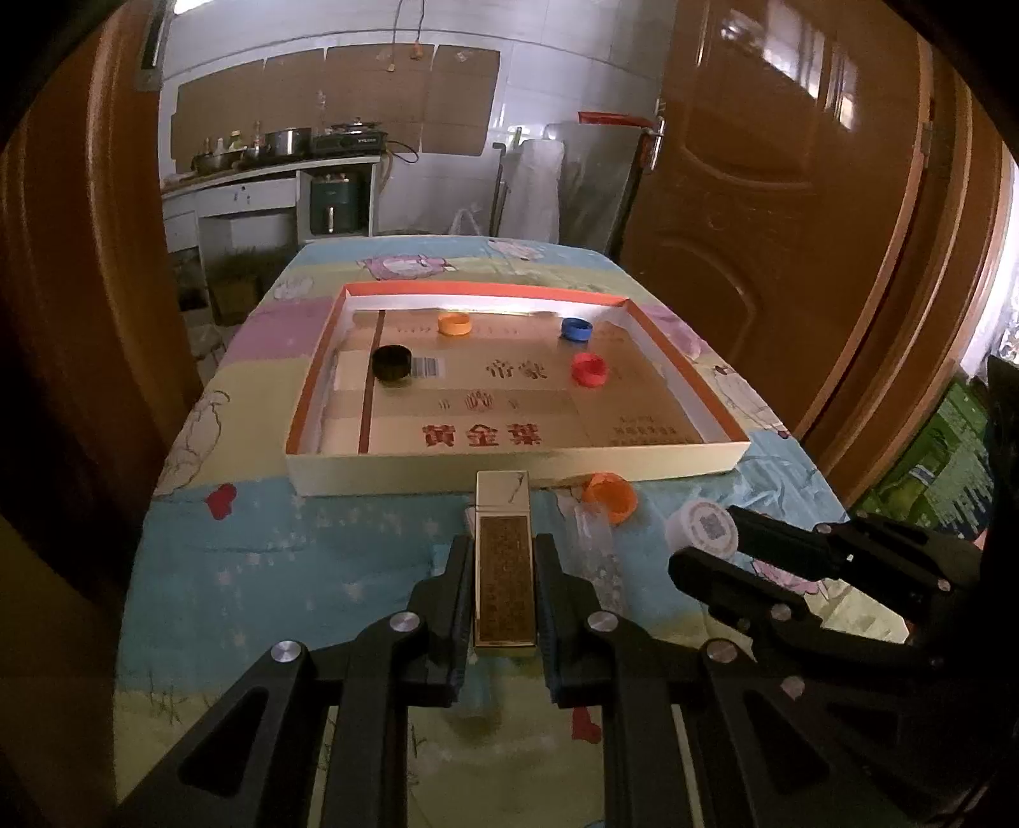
Give me the width of the black cap at (390, 364), please. Give it in millimeters. Number only.
Answer:
30
I'm wondering how far the red cap at (590, 369) is from the shallow cardboard tray at (509, 409). Give it in millimeters. Number only.
Answer:
79
Which is at a greater distance from the camera, the blue cap at (576, 330) or the shallow cardboard tray?
Answer:
blue cap
